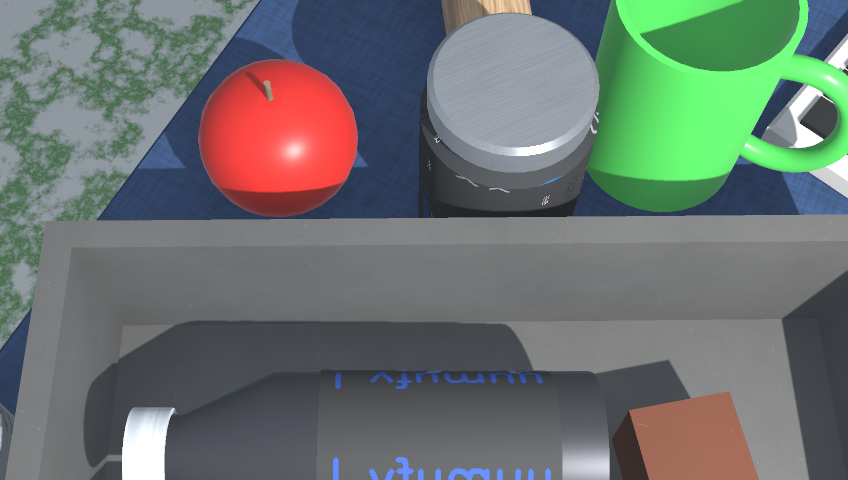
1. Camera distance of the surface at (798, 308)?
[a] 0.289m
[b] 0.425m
[b] 0.425m
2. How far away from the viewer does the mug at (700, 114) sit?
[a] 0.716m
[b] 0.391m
[b] 0.391m
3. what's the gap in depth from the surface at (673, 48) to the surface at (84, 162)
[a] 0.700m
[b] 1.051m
[a] 0.700m
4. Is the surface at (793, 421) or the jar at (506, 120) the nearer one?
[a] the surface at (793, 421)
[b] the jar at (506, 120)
[b] the jar at (506, 120)
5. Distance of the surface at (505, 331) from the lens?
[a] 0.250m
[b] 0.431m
[b] 0.431m
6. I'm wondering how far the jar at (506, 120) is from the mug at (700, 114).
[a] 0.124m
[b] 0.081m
[b] 0.081m
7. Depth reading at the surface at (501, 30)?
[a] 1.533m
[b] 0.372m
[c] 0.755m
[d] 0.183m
[b] 0.372m
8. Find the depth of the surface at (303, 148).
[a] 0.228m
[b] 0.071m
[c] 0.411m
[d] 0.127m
[c] 0.411m
